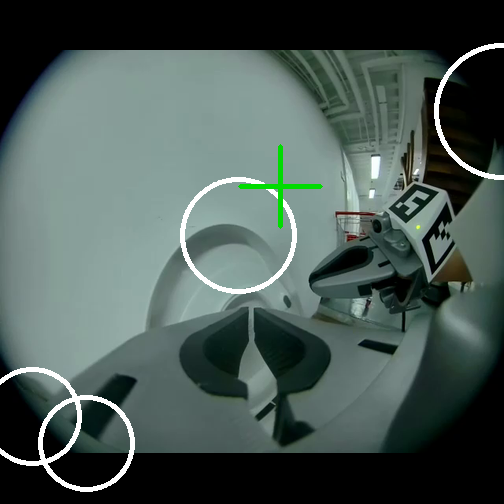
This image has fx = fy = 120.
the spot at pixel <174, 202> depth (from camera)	21.7 cm
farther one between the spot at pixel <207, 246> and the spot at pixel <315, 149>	the spot at pixel <315, 149>
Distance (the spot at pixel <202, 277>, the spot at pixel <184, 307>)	6.5 cm
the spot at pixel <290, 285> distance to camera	33.9 cm
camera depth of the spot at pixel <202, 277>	21.6 cm
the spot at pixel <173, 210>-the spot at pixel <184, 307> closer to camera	the spot at pixel <184, 307>
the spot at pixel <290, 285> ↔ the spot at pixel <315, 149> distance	94.9 cm
